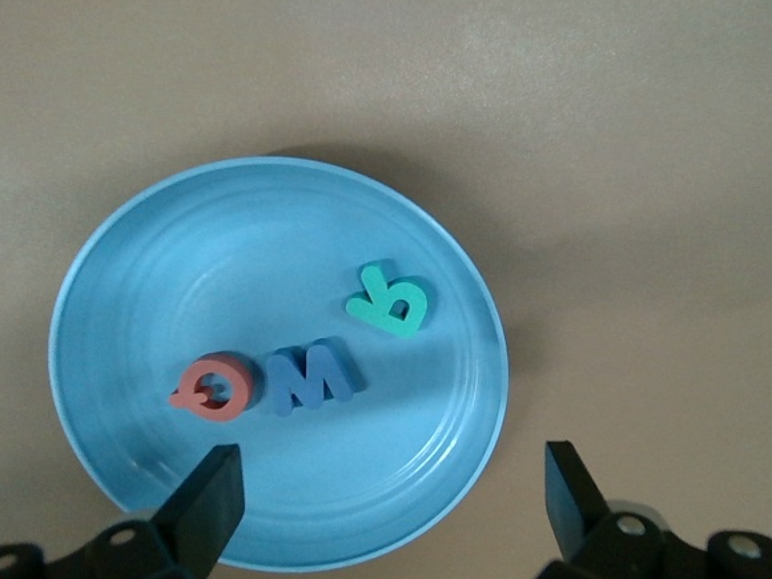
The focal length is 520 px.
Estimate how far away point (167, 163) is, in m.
0.226
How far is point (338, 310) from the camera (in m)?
0.241
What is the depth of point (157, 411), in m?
0.246
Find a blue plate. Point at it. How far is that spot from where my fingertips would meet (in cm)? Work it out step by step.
Where the fingertips would meet: pixel (394, 449), depth ≈ 16.4 cm
Blue plate: pixel (237, 256), depth ≈ 23.3 cm
Ahead = object depth − fingertip depth = 23.3 − 16.4 = 6.9 cm
Right of the fingertips ≈ -7.6 cm
Down from the fingertips ≈ -6.2 cm
Total distance = √(ahead² + right² + down²) = √(6.9² + (-7.6)² + (-6.2)²) = 12.0 cm
